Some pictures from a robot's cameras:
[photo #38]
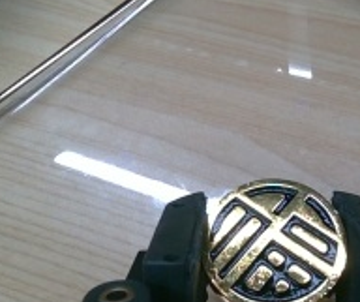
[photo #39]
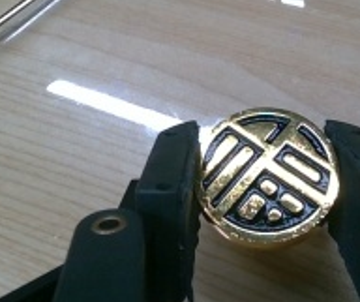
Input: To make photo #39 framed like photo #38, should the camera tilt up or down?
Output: Up.
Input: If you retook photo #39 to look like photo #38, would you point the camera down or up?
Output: Up.
